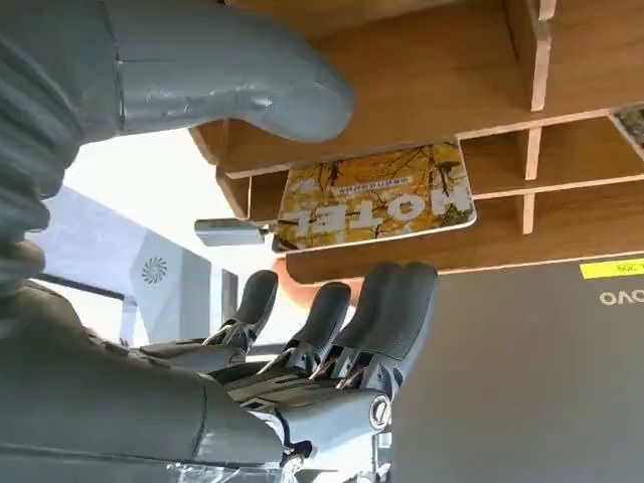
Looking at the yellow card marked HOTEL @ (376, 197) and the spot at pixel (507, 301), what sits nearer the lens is the yellow card marked HOTEL @ (376, 197).
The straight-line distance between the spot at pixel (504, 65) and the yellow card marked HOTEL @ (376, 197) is 6.0 cm.
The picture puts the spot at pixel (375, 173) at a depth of 12.9 cm.
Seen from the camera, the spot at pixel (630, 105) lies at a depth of 11.4 cm.
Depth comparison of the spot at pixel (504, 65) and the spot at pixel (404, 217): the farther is the spot at pixel (504, 65).
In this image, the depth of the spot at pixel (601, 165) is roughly 13.5 cm.
